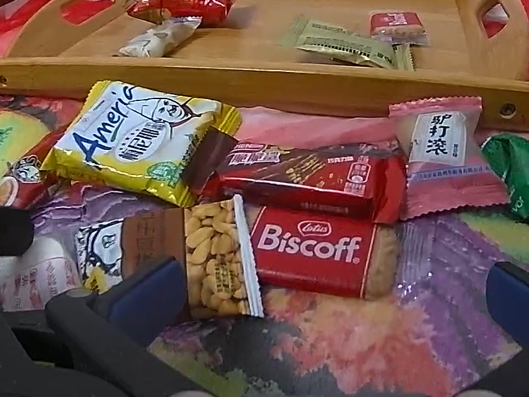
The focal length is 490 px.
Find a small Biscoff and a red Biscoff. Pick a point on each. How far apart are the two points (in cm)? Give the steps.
Small Biscoff: pixel (396, 23), depth ≈ 33.2 cm
Red Biscoff: pixel (320, 248), depth ≈ 18.0 cm
Offset across the image ≈ 13.0 cm
Depth offset = 33.2 − 18.0 = 15.2 cm
Straight-line distance = √(offset across the image² + depth offset²) = √(13.0² + 15.2²) = 20.0 cm
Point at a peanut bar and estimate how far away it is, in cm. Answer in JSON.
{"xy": [211, 257], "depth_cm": 16.7}
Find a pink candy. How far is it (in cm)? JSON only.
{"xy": [438, 152], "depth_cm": 20.4}
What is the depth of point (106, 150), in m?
0.211
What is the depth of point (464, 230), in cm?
18.8
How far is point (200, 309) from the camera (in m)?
0.157
